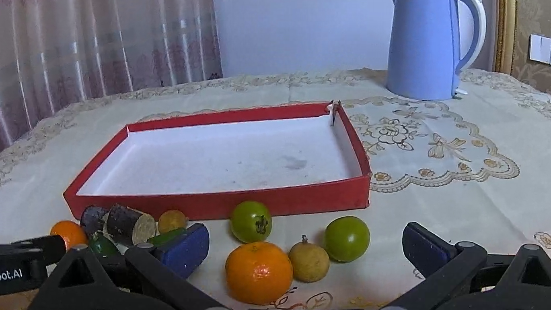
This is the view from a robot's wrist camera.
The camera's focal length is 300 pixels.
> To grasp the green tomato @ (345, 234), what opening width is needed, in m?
About 0.033 m.
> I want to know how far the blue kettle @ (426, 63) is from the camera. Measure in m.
About 0.517 m.
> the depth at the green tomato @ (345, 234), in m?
About 0.204 m.
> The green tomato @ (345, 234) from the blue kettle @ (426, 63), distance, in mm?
About 433 mm.
